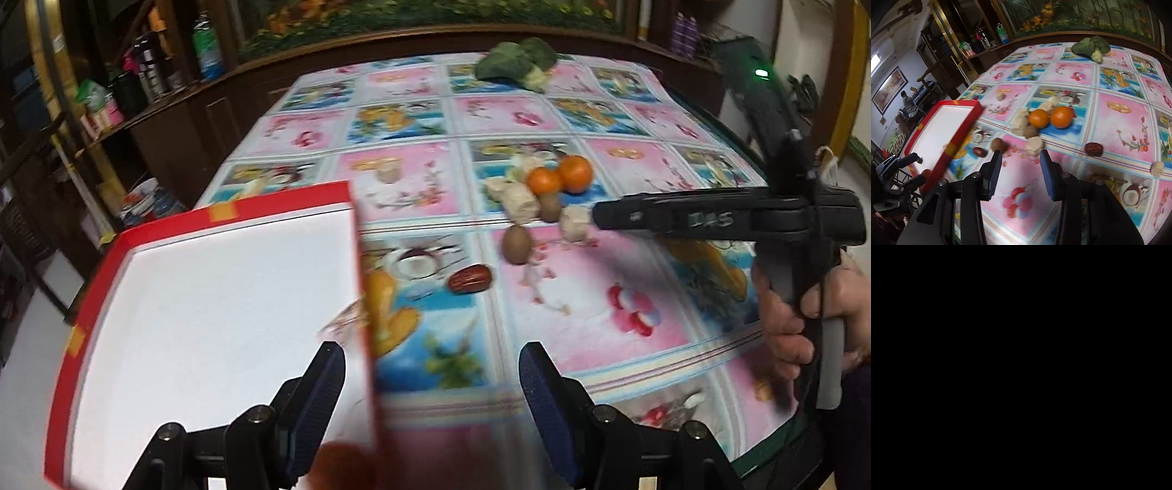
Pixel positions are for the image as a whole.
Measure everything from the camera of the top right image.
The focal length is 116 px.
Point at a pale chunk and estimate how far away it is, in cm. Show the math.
Pixel: (1034, 146)
Endpoints: (1034, 136), (1034, 157)
Size in the image = 157 - 136 = 21 px
Actual size: about 2.9 cm
Distance = focal length * actual size / size in the image = 116 * 2.9 / 21 = 16.0 cm
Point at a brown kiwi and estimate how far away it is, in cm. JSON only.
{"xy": [998, 144], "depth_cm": 17.1}
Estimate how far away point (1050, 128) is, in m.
0.18
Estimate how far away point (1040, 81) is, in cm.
28.2
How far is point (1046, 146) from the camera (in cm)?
16.5
